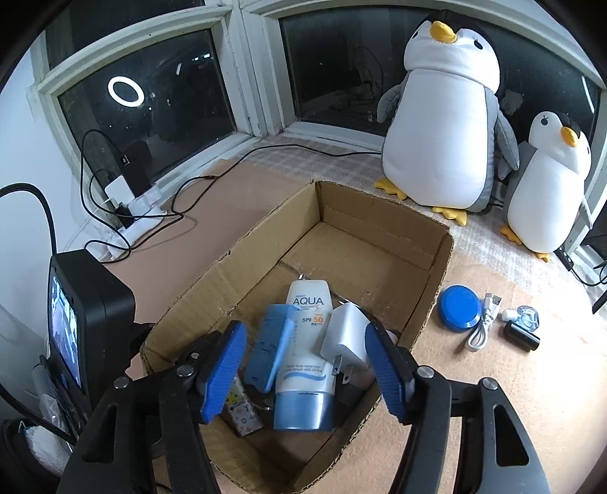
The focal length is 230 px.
Euclidean the blurred blue case at (267, 349)–the white plug charger at (343, 338)	6.3 cm
point-to-point distance the white sunscreen tube at (307, 342)–the open cardboard box at (383, 224)	14.8 cm
the white plug charger at (343, 338) distance to camera	15.8 cm
distance between the blue round tin at (460, 310) and the surface at (383, 288)	8.5 cm
